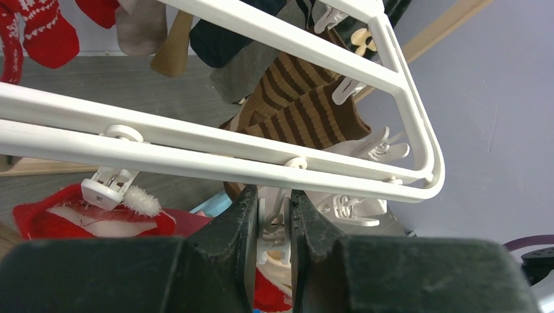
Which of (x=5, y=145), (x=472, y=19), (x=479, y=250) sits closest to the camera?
(x=479, y=250)

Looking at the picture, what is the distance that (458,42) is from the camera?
2.134 feet

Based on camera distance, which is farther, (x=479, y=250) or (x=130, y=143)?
(x=130, y=143)

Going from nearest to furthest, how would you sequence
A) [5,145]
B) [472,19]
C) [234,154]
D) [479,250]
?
[479,250], [5,145], [234,154], [472,19]

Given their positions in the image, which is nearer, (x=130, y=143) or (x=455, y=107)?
(x=130, y=143)

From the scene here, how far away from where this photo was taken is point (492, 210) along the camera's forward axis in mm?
703

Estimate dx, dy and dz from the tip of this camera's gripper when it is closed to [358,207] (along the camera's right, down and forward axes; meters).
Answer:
(0.054, 0.013, 0.029)

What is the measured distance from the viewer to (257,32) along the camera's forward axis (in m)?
0.158

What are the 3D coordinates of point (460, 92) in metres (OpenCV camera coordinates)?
(0.447, -0.159, 0.678)

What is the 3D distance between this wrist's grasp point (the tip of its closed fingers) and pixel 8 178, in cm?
50.1

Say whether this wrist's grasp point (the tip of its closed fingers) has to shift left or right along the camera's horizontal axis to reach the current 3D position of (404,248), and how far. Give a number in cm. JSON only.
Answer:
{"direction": "right", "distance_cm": 1.8}

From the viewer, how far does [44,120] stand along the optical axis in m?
0.091

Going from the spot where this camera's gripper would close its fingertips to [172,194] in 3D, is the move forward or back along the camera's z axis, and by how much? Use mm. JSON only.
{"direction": "forward", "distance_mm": 403}

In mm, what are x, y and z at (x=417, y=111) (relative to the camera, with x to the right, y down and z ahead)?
(99, -33, 198)

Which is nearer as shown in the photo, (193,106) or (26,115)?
(26,115)

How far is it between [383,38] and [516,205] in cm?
68.4

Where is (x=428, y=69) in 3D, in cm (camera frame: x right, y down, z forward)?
(38.9, -22.8, 71.5)

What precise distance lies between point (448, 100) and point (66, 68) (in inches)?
33.90

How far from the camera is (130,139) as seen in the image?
100 millimetres

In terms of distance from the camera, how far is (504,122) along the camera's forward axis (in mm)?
634

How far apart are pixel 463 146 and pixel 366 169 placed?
0.702m

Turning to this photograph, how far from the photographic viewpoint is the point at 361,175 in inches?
6.17

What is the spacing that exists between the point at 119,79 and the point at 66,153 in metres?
0.602

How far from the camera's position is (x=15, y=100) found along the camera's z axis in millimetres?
83

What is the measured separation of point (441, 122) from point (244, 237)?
0.783 meters

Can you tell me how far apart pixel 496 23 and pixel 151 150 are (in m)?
0.763

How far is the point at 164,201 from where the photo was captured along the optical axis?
539mm
